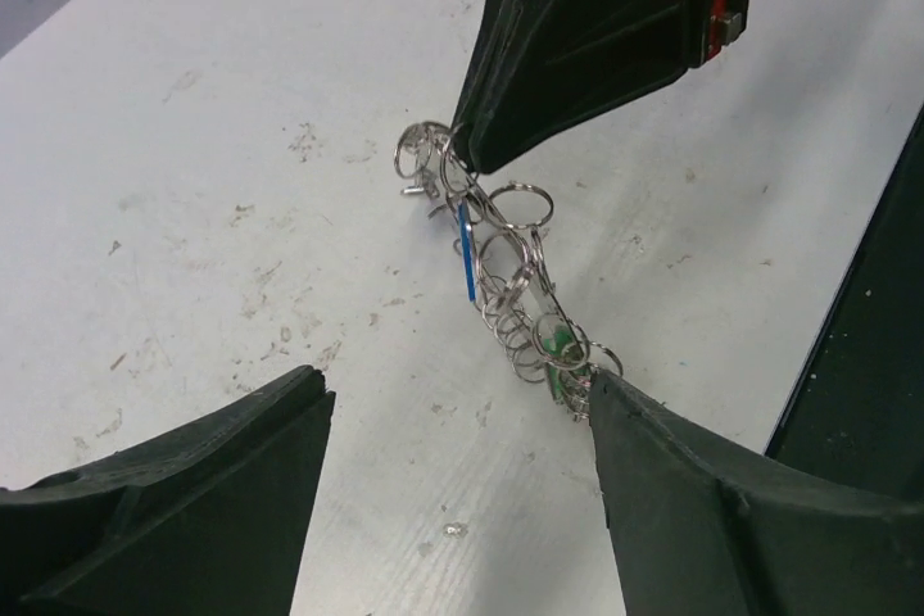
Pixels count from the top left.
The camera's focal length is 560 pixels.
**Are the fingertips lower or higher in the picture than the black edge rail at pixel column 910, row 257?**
Lower.

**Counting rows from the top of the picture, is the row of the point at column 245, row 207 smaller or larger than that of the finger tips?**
Smaller.

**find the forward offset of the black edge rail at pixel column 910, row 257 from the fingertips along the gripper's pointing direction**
About 5.1 inches.

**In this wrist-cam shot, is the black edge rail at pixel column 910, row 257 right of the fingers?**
Yes.

